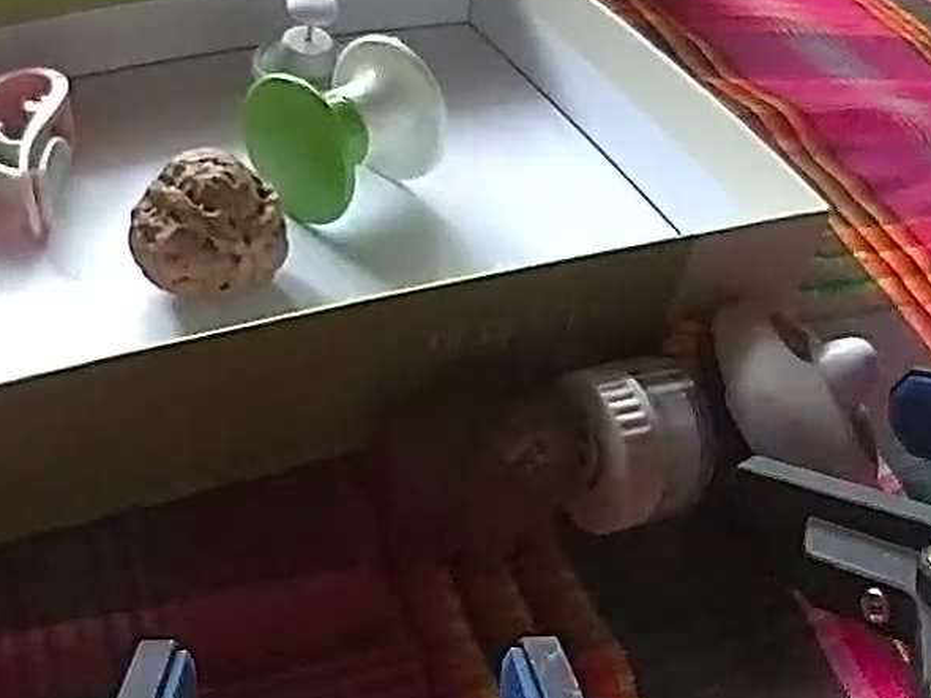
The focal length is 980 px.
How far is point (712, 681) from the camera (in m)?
0.14
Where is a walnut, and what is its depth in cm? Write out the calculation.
Location: (202, 225)
Edge pixels: (130, 223), (284, 223)
Apparent span = 284 - 130 = 154 px
Real span ≈ 2.8 cm
Distance from the camera = focal length × real span / apparent span = 980 × 2.8 / 154 = 17.8 cm
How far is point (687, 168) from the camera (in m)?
0.20
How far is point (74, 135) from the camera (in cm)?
22.3
